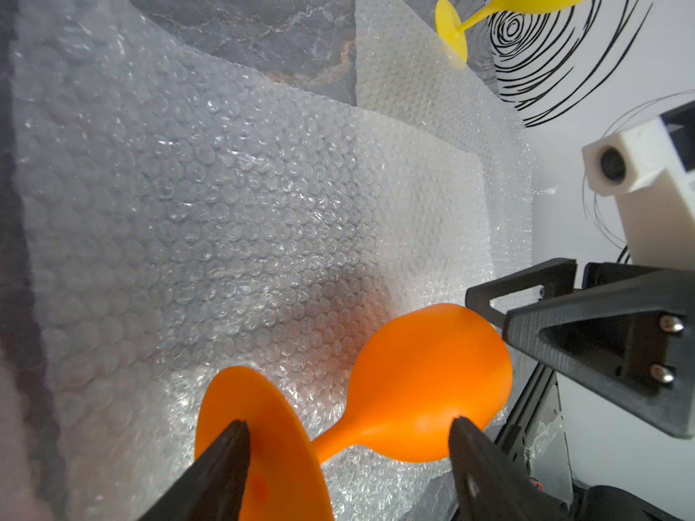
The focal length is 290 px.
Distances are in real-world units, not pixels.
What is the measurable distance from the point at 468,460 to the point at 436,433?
51 mm

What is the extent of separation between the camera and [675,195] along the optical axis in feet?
0.473

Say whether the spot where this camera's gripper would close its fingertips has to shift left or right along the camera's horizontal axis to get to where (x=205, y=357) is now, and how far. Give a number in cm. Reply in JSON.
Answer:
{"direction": "left", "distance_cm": 6.9}

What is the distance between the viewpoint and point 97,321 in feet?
0.377

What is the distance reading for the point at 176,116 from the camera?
13.6 cm

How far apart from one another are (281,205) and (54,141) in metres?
0.094

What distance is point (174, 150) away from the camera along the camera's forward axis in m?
0.134

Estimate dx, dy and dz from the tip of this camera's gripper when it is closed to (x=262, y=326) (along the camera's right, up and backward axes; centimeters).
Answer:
(-4.7, 1.7, -6.4)

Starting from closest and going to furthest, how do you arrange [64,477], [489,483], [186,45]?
[489,483]
[64,477]
[186,45]

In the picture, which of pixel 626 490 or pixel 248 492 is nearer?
pixel 248 492

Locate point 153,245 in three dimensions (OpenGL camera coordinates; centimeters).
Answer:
(-8.5, 0.6, -12.8)

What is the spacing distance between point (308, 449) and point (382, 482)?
0.581ft

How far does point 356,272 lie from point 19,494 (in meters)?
0.174

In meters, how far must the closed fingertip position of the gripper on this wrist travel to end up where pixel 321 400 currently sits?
0.095

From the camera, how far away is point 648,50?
376 millimetres

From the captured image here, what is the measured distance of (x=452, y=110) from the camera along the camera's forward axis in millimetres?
321

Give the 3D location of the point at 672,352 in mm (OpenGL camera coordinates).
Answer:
(143, -38, -127)

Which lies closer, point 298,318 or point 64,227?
point 64,227

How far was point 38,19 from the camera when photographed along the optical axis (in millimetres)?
107

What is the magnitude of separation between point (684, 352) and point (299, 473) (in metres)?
0.167

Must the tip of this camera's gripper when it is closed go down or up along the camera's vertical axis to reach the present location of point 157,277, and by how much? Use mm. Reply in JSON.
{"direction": "up", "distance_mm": 44}

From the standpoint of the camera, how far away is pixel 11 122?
4.00 inches

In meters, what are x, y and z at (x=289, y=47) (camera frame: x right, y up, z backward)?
(-0.036, 0.123, -0.181)

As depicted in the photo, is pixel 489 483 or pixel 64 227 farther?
pixel 64 227

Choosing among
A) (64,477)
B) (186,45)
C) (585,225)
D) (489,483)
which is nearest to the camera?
(489,483)

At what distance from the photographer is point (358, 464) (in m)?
0.202

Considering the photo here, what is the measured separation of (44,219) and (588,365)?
0.240 m
